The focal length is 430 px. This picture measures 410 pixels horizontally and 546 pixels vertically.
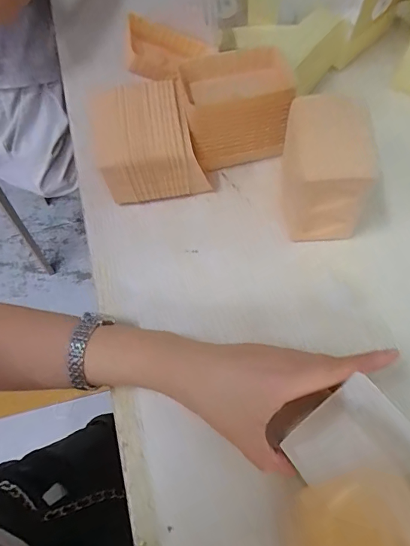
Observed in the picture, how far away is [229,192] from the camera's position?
17.07 inches

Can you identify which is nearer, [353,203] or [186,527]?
[186,527]

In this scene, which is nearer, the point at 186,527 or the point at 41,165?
the point at 186,527

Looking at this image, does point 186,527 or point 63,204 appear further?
point 63,204

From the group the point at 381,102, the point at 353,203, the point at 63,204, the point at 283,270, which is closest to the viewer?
the point at 353,203

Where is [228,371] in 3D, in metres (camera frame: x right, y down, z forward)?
(0.017, 0.070, 0.301)

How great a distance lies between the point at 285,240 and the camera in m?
0.40

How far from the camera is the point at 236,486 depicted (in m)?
0.31

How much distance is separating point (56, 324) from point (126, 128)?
0.20 meters

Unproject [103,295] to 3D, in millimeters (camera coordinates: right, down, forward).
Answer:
(-93, 21, 394)

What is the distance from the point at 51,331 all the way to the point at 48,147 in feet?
1.54

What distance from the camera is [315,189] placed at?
326 mm

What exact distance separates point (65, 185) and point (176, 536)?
61.0 cm

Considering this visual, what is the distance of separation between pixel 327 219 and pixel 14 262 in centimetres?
111.7

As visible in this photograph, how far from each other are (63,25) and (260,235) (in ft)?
1.32

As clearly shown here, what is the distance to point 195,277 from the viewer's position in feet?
1.31

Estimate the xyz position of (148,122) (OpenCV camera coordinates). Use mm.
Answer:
(-51, -137, 398)

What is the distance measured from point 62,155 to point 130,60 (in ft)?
1.03

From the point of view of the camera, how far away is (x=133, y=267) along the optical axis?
0.41 metres

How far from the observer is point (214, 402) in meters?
0.29

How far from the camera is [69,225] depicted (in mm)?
1302

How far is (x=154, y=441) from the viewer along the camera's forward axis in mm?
335

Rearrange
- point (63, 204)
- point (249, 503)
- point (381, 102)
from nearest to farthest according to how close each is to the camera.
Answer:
point (249, 503) → point (381, 102) → point (63, 204)
